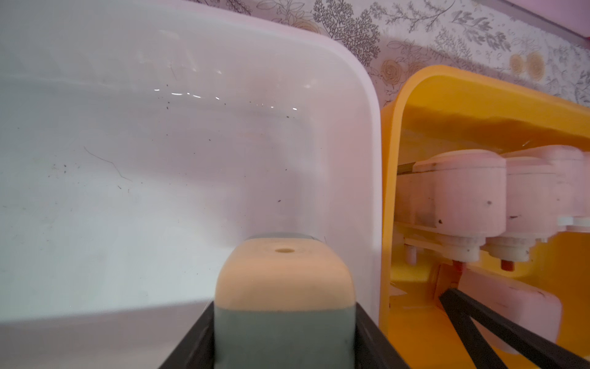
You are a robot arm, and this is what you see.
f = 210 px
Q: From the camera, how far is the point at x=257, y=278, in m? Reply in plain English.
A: The point at x=257, y=278 has a depth from the camera of 0.075 m.
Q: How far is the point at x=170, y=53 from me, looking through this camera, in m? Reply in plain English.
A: In camera coordinates, the point at x=170, y=53 has a depth of 0.155 m.
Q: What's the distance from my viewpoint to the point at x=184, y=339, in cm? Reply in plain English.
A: The point at x=184, y=339 is at a depth of 6.9 cm.
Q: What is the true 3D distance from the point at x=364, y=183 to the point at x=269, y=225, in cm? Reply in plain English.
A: distance from the point at x=364, y=183 to the point at x=269, y=225 is roughly 9.5 cm
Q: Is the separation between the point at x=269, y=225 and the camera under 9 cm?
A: no
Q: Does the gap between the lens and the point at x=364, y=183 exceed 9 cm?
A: yes
